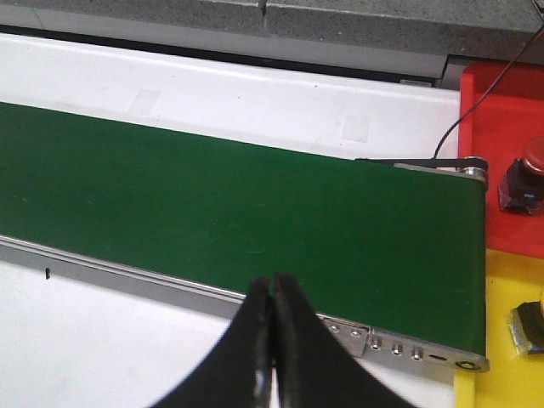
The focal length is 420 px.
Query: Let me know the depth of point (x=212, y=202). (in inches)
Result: Around 14.6 inches
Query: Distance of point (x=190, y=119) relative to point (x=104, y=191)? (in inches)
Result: Around 7.1 inches
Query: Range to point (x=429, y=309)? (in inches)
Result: Around 11.9 inches
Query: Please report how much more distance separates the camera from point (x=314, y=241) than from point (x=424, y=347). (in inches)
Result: Around 2.0 inches
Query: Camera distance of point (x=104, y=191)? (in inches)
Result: Around 15.2 inches
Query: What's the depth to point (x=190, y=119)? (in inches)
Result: Around 20.9 inches
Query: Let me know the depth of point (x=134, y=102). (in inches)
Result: Around 21.9 inches
